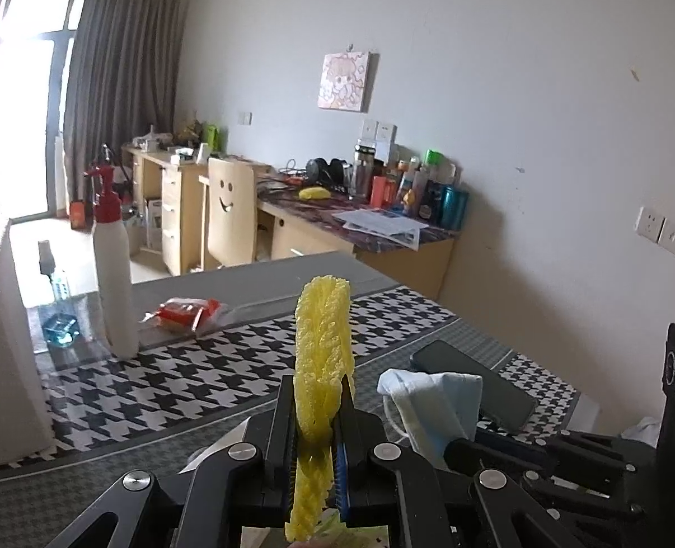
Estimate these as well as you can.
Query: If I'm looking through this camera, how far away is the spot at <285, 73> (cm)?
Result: Relative to the camera, the spot at <285, 73> sits at a depth of 176.2 cm.
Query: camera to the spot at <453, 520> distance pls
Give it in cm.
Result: The camera is separated from the spot at <453, 520> by 6.2 cm.
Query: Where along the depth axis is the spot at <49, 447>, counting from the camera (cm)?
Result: From where the picture was taken, the spot at <49, 447> is about 18.4 cm away.
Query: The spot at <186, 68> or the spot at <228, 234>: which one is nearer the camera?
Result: Of the spot at <186, 68> and the spot at <228, 234>, the camera is closer to the spot at <228, 234>.
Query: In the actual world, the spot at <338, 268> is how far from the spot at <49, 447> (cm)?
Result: The estimated distance from the spot at <49, 447> to the spot at <338, 268> is 54.3 cm.
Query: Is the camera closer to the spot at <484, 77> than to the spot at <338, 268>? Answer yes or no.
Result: No.
